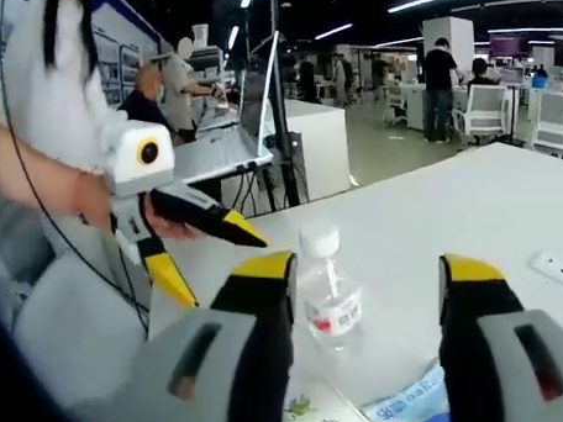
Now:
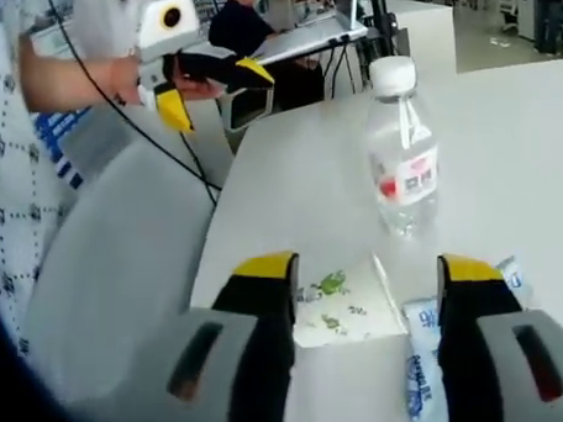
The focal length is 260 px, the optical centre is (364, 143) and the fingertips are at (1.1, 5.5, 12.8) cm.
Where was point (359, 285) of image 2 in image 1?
[325, 403]
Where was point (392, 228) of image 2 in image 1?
[325, 348]
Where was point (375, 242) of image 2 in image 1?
[315, 362]
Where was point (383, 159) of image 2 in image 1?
[317, 306]
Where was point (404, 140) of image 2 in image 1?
[333, 289]
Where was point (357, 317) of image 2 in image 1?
out of view
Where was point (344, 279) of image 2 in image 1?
[309, 401]
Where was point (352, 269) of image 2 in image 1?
[311, 391]
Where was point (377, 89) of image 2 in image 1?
[307, 253]
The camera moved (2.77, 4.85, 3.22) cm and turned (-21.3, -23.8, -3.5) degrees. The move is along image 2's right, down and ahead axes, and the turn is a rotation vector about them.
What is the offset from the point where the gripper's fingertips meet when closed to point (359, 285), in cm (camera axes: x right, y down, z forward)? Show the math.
Match in image 1: (325, 403)
Lens distortion: too large to triangulate
Depth ~ 15.9 cm
Right of the camera ~ -0.3 cm
Down from the camera ~ 9.8 cm
Offset = (right, down, depth) - fingertips = (-0.3, 9.8, 15.9) - (1.1, 5.5, 12.8) = (-1.4, 4.3, 3.1) cm
Between the fingers? no
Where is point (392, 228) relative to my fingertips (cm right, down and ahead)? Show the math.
Match in image 1: (325, 348)
Lens distortion: too large to triangulate
Depth ~ 25.9 cm
Right of the camera ~ 2.8 cm
Down from the camera ~ 8.9 cm
Offset = (right, down, depth) - fingertips = (2.8, 8.9, 25.9) - (1.1, 5.5, 12.8) = (1.7, 3.4, 13.1) cm
Between the fingers? no
